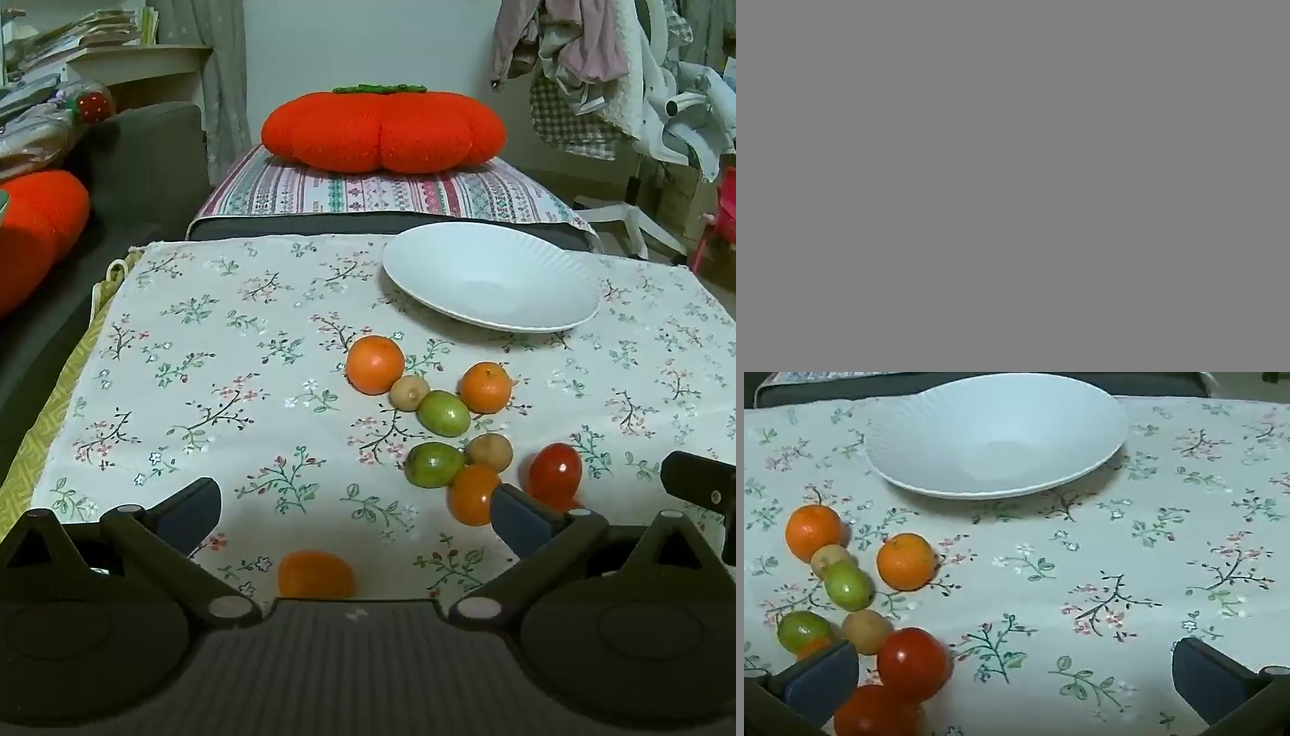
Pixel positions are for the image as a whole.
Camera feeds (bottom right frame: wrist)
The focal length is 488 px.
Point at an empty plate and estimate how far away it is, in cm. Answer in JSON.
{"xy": [997, 439], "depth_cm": 44.0}
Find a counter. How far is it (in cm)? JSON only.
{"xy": [1280, 543], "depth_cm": 30.9}
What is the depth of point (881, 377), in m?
0.534
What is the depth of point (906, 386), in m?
0.531
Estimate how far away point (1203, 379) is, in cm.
50.7
